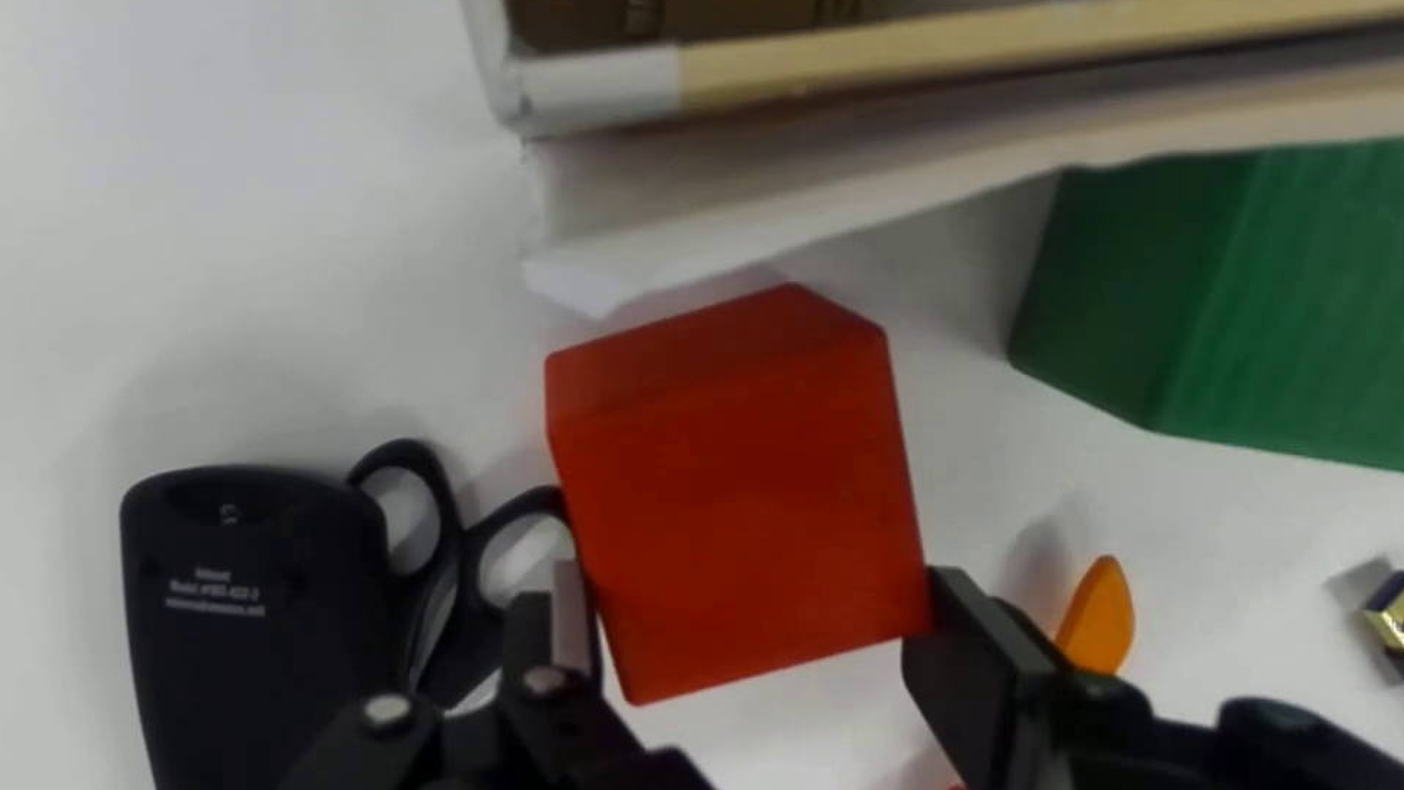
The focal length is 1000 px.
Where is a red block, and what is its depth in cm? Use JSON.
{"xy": [750, 519], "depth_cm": 15.5}
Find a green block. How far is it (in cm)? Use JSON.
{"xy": [1317, 300], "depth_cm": 13.6}
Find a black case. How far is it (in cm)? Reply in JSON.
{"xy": [252, 621], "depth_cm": 17.3}
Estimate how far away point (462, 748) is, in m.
0.119
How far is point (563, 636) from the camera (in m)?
0.139
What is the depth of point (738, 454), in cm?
15.2
